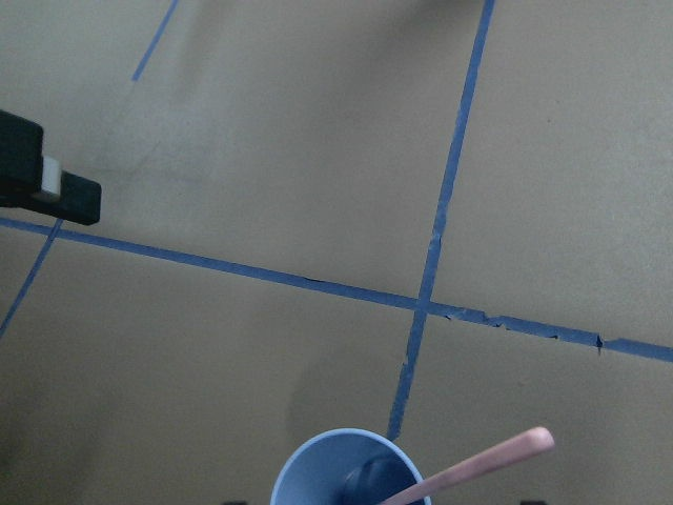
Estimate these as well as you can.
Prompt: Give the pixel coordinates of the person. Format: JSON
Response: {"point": null}

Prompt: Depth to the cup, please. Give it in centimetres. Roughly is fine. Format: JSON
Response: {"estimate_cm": 30}

